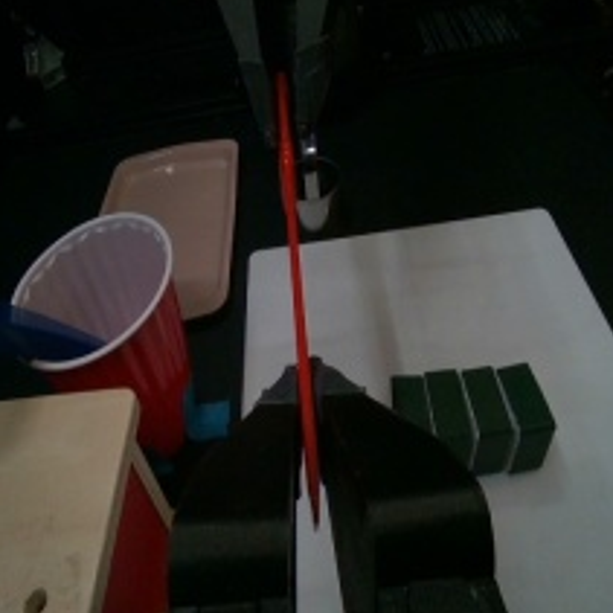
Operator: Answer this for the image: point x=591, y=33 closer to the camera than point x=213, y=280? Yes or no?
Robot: No.
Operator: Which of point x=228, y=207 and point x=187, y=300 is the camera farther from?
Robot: Point x=228, y=207.
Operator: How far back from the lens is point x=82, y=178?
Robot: 0.563 metres.
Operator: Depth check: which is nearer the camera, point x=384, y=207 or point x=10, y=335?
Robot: Point x=10, y=335.
